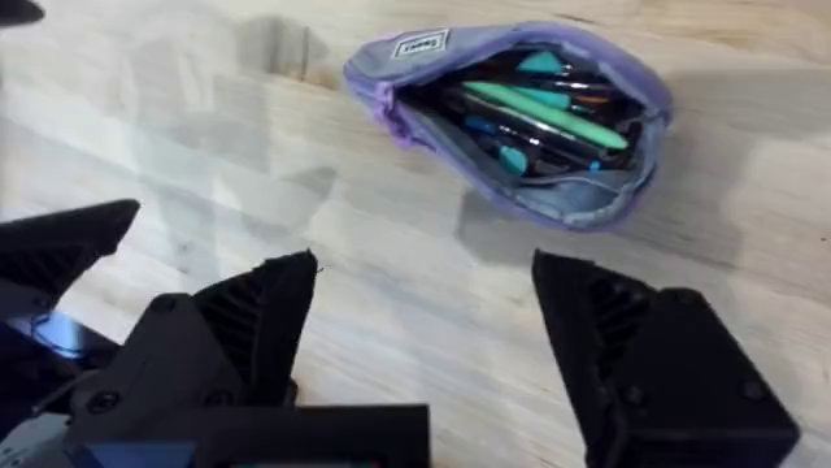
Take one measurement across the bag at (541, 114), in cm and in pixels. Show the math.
Actual span ≈ 19.1 cm
Endpoints: (404, 32), (650, 180)
Span in pixels = √((650 - 404)² + (180 - 32)²) = 287 px
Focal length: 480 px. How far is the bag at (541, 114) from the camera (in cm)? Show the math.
Distance from the camera = focal length · actual span / span in pixels = 480 · 19.1 / 287 = 31.9 cm
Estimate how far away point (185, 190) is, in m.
0.49
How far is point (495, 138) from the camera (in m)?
0.33
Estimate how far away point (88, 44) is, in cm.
50.5
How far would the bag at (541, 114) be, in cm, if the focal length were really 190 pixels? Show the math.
Distance from the camera = focal length · actual span / span in pixels = 190 · 19.1 / 287 = 12.6 cm
